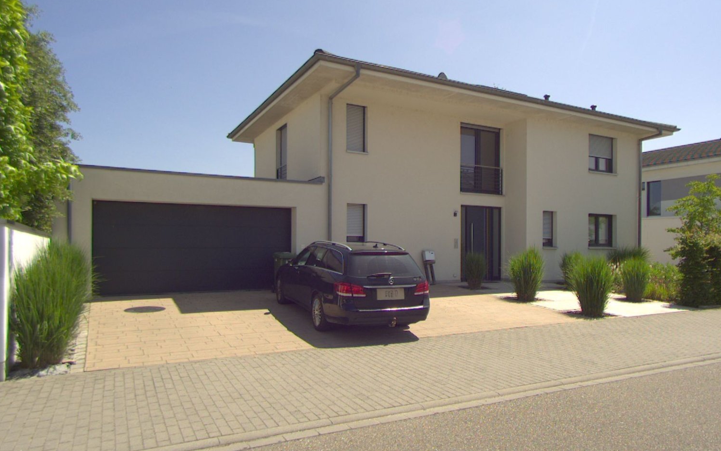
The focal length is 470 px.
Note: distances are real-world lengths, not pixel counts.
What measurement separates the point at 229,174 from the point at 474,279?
7.65 m

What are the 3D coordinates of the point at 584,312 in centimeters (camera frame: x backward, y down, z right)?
(-1064, 190, 507)

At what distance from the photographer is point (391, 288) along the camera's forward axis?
25.6ft

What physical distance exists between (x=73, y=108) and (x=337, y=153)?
6.63 metres

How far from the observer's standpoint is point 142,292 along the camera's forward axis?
11.8 metres

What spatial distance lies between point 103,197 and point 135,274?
6.35ft

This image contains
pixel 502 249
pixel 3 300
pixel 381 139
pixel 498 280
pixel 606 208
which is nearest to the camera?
pixel 3 300

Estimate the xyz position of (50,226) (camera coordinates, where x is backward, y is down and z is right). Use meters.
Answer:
(-10.53, 0.03, -6.90)

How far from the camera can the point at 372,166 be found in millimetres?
14459

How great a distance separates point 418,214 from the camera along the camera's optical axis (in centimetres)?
1521

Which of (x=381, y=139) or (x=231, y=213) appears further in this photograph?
(x=381, y=139)

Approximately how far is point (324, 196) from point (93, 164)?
19.1 feet

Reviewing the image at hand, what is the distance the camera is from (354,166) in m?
14.2

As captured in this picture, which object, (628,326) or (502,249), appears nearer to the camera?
(628,326)

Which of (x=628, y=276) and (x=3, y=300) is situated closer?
(x=3, y=300)

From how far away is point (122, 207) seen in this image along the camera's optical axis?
1162 cm

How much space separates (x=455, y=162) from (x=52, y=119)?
448 inches

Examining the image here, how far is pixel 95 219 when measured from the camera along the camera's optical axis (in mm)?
11327

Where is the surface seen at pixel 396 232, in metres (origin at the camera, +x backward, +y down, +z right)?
(-14.83, 0.21, 1.14)

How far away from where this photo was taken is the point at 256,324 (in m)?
8.57

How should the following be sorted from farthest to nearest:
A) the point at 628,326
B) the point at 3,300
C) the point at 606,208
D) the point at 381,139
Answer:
the point at 606,208
the point at 381,139
the point at 628,326
the point at 3,300

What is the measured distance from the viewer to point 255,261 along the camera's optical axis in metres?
13.1

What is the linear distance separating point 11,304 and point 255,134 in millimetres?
14323
